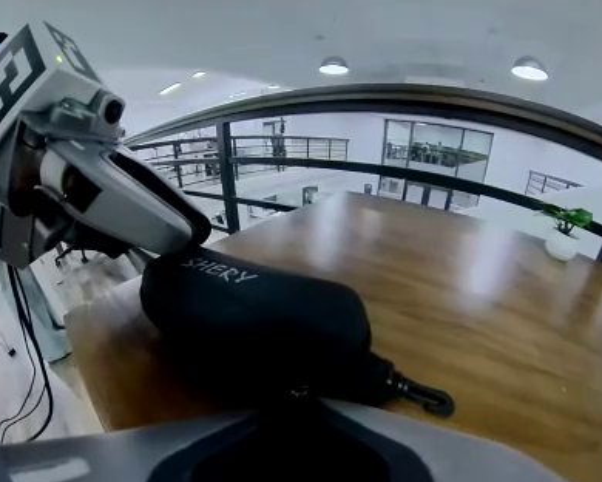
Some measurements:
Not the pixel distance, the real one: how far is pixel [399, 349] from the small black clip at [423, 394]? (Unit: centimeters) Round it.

4

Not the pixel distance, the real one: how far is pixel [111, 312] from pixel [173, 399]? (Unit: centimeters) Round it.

11

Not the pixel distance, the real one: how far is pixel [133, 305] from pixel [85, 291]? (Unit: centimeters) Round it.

223

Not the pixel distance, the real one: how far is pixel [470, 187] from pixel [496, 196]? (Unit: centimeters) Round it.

7

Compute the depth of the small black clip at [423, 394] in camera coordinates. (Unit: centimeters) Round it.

10

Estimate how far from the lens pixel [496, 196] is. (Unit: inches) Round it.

20

